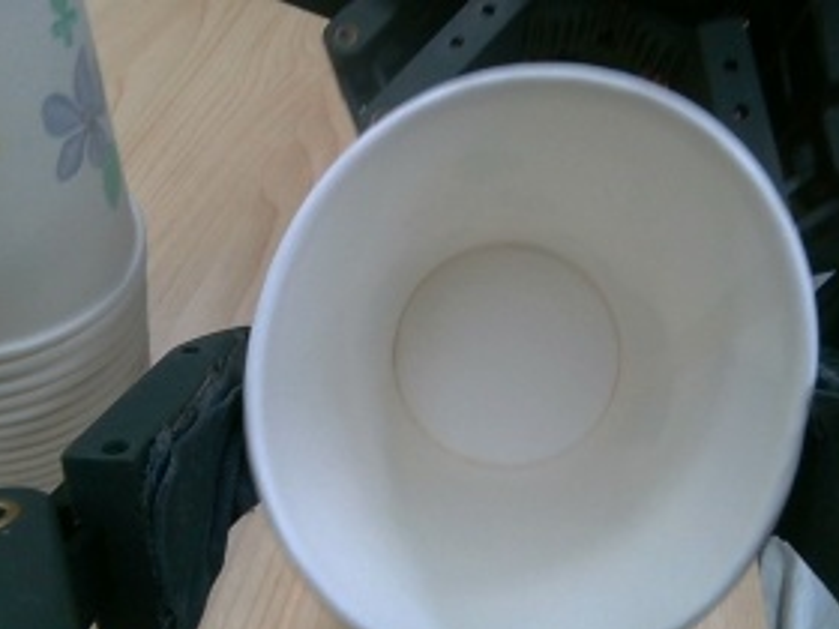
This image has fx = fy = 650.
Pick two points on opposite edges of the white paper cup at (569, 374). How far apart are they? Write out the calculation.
Real size ≈ 7.1 cm
Edges: (247, 374), (813, 374)
Size in the image = 813 - 247 = 566 px
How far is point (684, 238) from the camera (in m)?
0.092
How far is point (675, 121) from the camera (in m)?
0.081
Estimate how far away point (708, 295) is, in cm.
9.2
